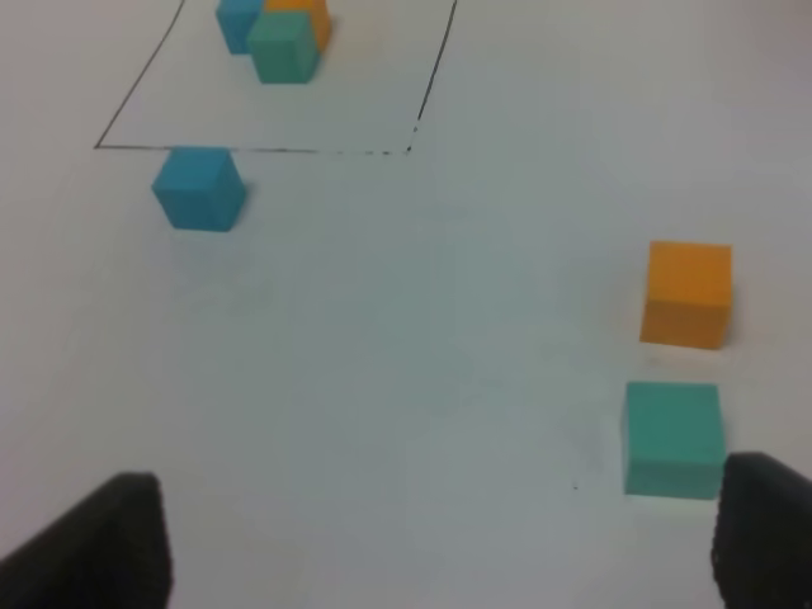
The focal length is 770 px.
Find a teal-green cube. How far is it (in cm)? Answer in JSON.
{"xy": [673, 419], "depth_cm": 35.1}
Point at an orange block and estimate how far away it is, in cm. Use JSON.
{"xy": [689, 297], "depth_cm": 38.7}
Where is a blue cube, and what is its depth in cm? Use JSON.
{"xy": [198, 187], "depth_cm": 48.2}
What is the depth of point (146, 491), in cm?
11.1
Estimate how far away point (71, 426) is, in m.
0.427
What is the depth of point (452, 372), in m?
0.419
